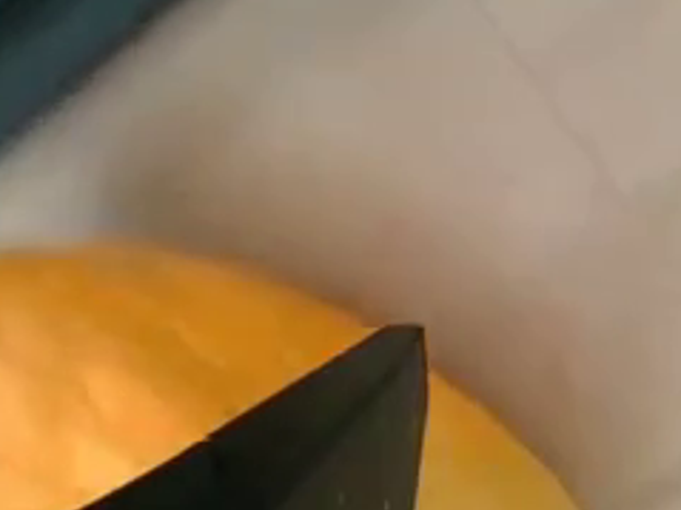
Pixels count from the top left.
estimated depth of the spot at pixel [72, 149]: 6 inches
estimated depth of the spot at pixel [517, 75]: 5 inches
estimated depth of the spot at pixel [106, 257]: 6 inches
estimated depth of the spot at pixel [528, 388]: 6 inches
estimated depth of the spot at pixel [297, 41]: 6 inches
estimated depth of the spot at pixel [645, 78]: 5 inches
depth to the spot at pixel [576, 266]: 6 inches
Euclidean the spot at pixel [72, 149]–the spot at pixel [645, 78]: 4 inches
